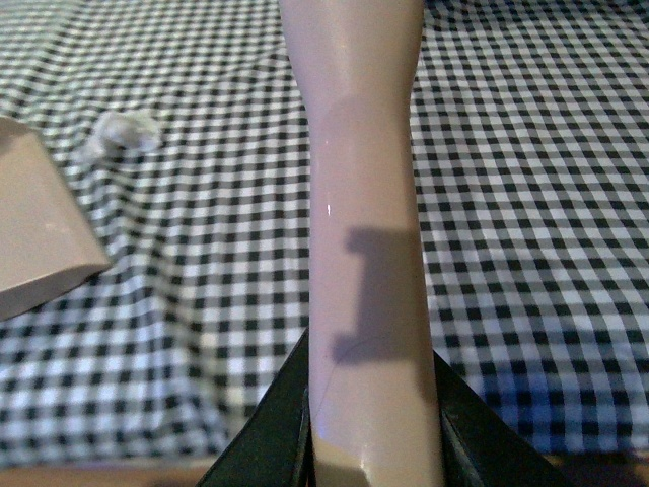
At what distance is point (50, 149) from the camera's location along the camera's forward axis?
1.408ft

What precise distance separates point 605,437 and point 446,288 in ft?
0.454

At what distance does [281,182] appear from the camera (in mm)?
386

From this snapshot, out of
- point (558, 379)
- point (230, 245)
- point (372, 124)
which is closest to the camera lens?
point (372, 124)

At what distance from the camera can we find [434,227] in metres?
0.350

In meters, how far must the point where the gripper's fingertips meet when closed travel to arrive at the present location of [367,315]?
0.030

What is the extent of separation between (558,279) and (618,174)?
142mm

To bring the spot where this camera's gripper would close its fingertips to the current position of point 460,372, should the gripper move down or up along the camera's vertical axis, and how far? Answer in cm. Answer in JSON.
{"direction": "down", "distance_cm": 6.5}

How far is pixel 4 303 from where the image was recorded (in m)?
0.313

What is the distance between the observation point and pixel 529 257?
1.081 ft

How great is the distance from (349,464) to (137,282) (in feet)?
0.964

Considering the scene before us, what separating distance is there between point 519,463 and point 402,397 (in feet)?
0.064

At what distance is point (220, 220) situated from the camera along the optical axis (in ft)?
1.198

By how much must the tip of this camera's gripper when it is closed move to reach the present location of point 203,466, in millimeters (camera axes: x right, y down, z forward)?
(-90, 125, 171)

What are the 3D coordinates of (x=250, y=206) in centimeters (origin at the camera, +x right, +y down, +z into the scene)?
(-6.8, -3.8, 37.2)

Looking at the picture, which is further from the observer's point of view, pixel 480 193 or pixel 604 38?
pixel 604 38

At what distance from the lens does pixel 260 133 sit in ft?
1.400

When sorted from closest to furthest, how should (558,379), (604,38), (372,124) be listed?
1. (372,124)
2. (558,379)
3. (604,38)

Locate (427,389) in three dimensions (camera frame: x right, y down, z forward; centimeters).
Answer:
(1.9, 2.6, 7.3)

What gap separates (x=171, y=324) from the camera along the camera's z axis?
0.298m

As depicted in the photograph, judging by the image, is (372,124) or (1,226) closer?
(372,124)

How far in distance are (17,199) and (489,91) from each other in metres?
0.499

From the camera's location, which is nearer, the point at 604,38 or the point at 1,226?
the point at 1,226

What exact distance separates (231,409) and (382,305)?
239 mm

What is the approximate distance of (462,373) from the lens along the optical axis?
28.2 centimetres

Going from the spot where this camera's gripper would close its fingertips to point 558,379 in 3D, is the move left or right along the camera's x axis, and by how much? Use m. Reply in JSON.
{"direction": "right", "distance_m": 0.154}

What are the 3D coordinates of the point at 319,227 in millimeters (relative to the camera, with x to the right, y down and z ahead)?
(-1, -4, 83)
